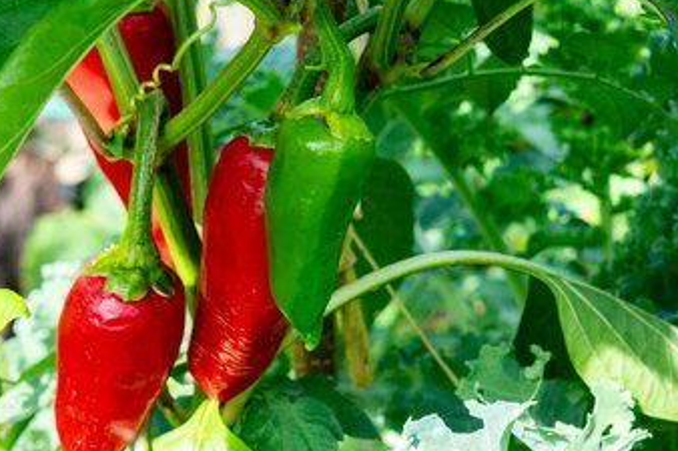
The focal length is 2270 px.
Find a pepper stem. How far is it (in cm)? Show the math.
Position in the image: (137, 231)
Edge pixels: (131, 299), (153, 91)
Size in pixels = sqrt((153 - 131)^2 + (299 - 91)^2) = 209 px
Physical size ≈ 6.2 cm
Depth = focal length * physical size / size in pixels = 2270 * 6.2 / 209 = 67.3 cm
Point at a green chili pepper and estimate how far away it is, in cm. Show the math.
Position in the image: (317, 187)
Edge pixels: (305, 343), (325, 7)
Size in pixels = sqrt((325 - 305)^2 + (343 - 7)^2) = 337 px
Physical size ≈ 9.3 cm
Depth = focal length * physical size / size in pixels = 2270 * 9.3 / 337 = 62.6 cm
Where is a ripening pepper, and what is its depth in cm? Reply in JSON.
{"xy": [117, 333], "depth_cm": 67.5}
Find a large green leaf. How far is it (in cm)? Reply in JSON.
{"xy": [624, 347], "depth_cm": 72.0}
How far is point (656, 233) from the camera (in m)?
0.905
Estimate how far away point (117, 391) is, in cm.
69.0
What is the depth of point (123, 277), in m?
0.674
